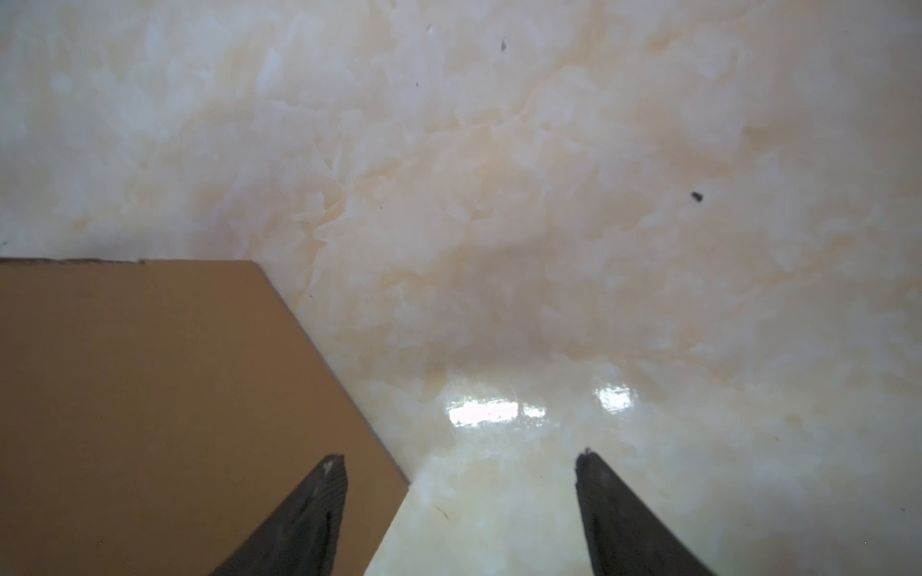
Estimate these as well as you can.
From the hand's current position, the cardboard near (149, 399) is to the left.
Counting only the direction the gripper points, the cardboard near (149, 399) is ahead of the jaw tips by 1.6 centimetres.
